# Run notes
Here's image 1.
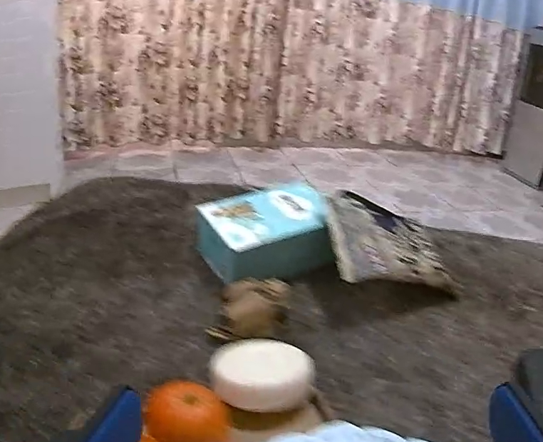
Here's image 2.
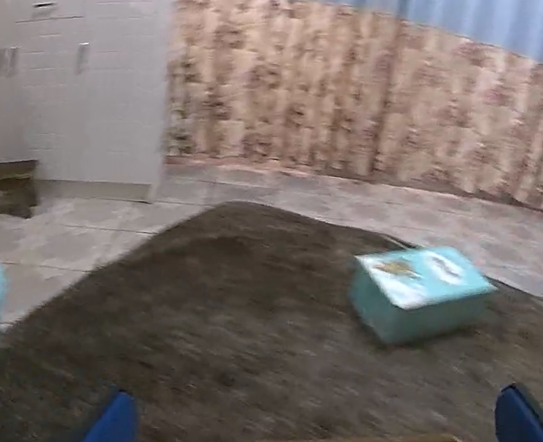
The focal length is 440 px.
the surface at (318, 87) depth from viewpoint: 88.5 inches
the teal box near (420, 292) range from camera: 13.7 inches
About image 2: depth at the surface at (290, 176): 93.4 inches
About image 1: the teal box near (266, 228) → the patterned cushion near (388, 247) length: 3.8 inches
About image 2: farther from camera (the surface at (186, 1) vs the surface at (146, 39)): the surface at (186, 1)
